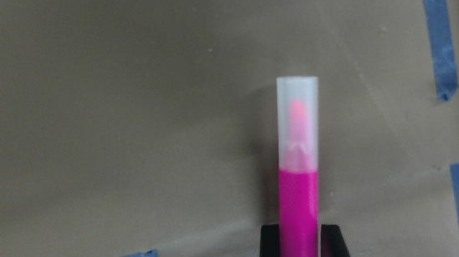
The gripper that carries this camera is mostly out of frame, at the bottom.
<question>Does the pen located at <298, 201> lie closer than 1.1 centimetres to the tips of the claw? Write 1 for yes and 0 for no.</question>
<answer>0</answer>
